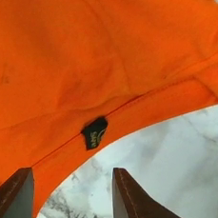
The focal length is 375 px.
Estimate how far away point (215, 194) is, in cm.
27.9
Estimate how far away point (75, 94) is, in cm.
21.5
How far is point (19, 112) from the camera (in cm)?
22.0
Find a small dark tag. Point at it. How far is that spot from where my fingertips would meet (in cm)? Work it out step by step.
Where the fingertips would meet: at (72, 177), depth ~ 14.9 cm
Small dark tag: at (94, 131), depth ~ 22.7 cm
Ahead = object depth - fingertip depth = 22.7 - 14.9 = 7.8 cm
Right of the fingertips ~ 1.1 cm
Down from the fingertips ~ -1.7 cm
Total distance = sqrt(ahead**2 + right**2 + down**2) = sqrt(7.8**2 + 1.1**2 + (-1.7)**2) = 8.1 cm
